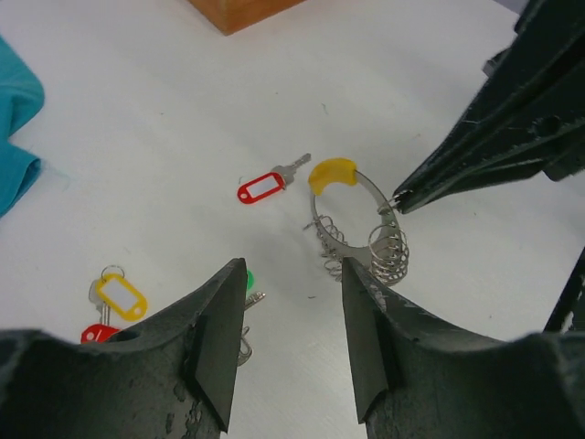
gripper goes 0.1 metres forward, fingertips short of the red-tagged key near [267, 185]?
[A] Yes
[B] No
Answer: [A]
To put the red-tagged key near [267, 185] where the yellow-tagged key near [116, 292] is, should it go right or left in the photo?
[A] left
[B] right
Answer: [A]
Tell me whether the red-tagged key near [267, 185] needs to go down or up in the image to reach the yellow-tagged key near [116, 292].
[A] up
[B] down
Answer: [B]
